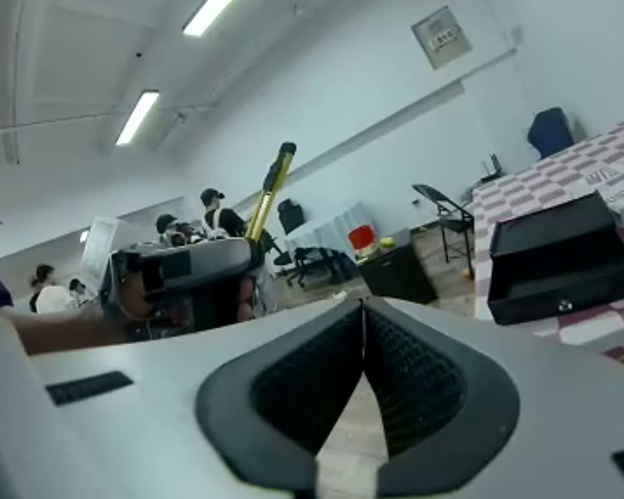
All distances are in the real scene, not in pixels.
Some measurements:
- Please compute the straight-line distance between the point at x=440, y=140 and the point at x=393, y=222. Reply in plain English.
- Approximately 1.19 meters.
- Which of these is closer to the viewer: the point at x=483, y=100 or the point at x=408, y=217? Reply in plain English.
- The nearer one is the point at x=483, y=100.
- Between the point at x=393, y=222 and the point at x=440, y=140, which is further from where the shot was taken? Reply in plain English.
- The point at x=393, y=222 is farther.
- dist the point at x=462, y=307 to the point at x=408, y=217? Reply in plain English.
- roughly 1.69 meters
